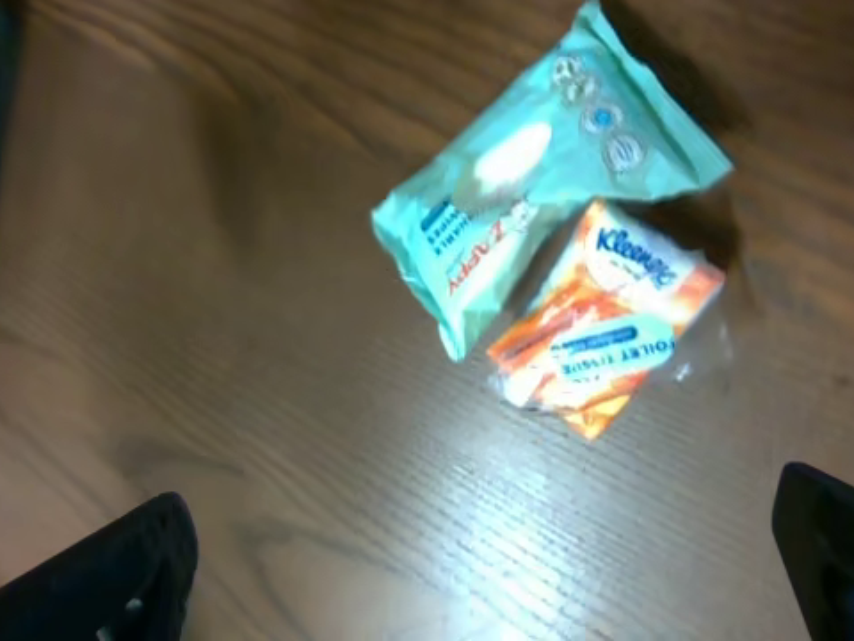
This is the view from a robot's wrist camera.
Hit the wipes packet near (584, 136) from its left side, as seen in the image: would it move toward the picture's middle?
No
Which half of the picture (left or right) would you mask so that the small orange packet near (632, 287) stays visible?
Left
